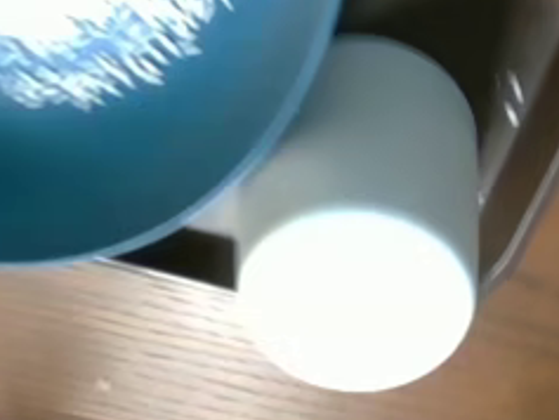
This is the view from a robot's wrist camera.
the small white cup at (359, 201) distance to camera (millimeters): 168
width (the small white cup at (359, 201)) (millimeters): 59
